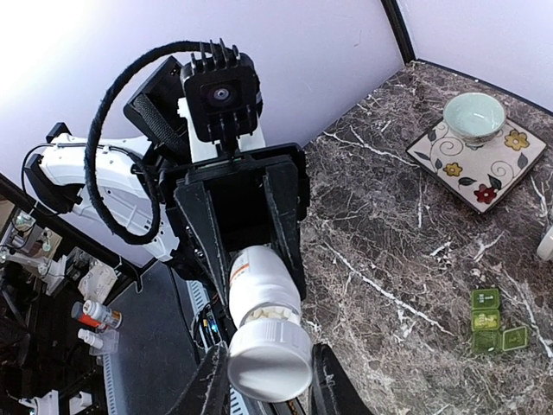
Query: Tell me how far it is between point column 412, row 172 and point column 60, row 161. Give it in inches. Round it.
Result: Just about 23 in.
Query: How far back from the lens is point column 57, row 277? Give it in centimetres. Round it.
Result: Roughly 104 cm from the viewpoint.
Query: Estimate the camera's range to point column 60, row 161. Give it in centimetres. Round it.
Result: Depth: 33 cm.
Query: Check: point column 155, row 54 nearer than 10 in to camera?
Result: yep
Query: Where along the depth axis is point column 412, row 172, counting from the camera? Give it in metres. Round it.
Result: 0.51 m.
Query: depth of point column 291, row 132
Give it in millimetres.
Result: Close to 736 mm.
